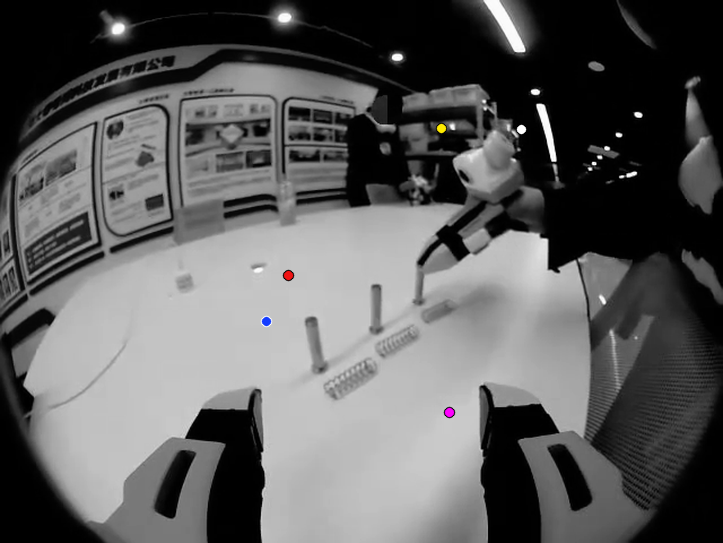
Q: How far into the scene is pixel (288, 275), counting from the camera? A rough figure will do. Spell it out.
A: Forty-four centimetres
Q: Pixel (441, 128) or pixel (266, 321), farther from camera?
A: Pixel (441, 128)
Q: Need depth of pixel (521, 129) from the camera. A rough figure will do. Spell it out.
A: Two hundred ninety-seven centimetres
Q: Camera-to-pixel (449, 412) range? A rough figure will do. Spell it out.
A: Seventeen centimetres
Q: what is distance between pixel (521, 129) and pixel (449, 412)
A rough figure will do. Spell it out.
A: Four hundred seventy-four centimetres
